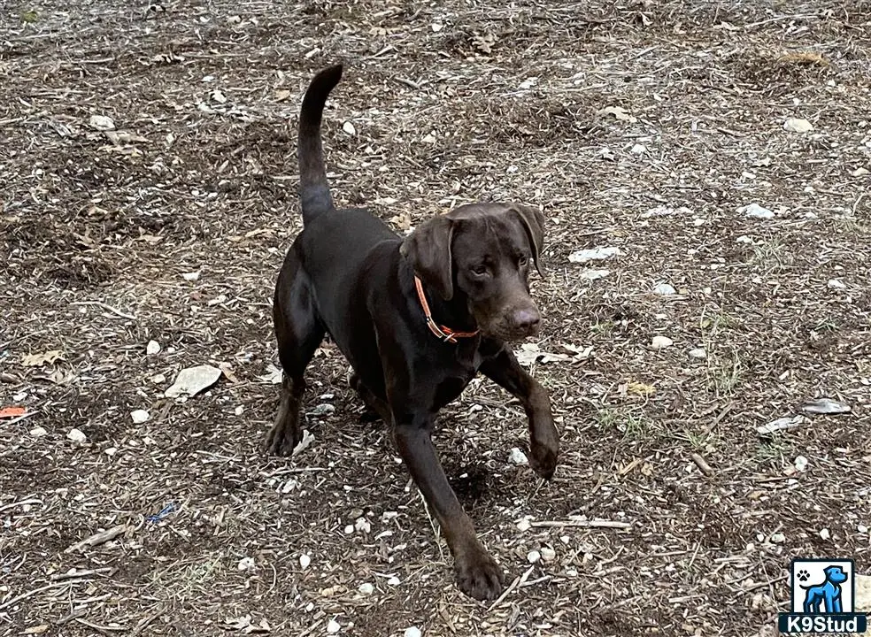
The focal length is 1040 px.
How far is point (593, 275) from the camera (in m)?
5.066
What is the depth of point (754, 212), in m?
5.492
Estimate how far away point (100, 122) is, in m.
6.434
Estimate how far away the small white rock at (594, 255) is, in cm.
525.0
